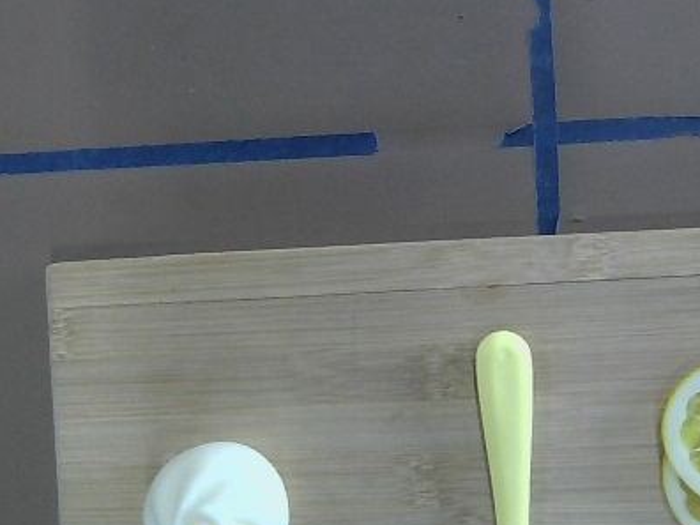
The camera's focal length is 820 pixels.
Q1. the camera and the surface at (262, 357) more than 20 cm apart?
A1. Yes.

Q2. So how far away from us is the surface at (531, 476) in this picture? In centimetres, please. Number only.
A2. 33.9

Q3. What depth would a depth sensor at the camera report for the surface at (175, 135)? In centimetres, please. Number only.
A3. 36.4

